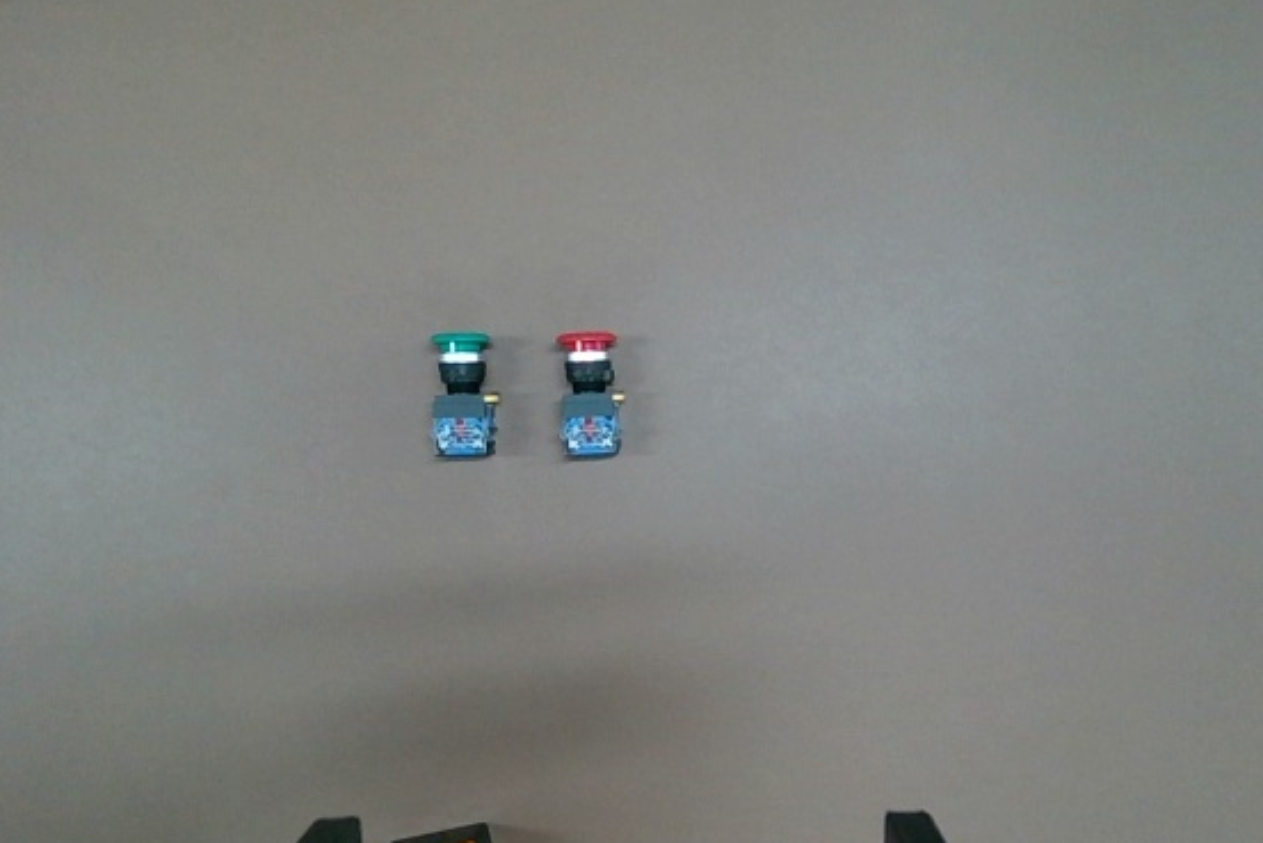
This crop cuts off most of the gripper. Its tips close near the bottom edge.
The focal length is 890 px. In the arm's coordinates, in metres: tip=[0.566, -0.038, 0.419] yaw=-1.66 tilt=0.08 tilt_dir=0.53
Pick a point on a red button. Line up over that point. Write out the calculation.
Red button: at (590, 391)
Spot straight below the gripper: (692, 567)
Offset right in the image ≈ -0.062 m
Offset up in the image ≈ 0.115 m
Image right, in the arm's axes = (cos(yaw), sin(yaw)) = (cos(-1.66), sin(-1.66)) = (-0.089, -0.996)
Image up, in the arm's axes = (-sin(yaw), cos(yaw)) = (0.996, -0.089)
Move = offset right × image right + offset up × image up = -0.062 × (-0.089, -0.996) + 0.115 × (0.996, -0.089) = (0.120, 0.052) m
Target = tip + move = (0.566, -0.038) + (0.120, 0.052) = (0.686, 0.014) m
Distance to move = √(0.120² + 0.052²) = 0.131 m
Lined up before moving (within 0.02 m)? 0.131 ≥ 0.02, so no
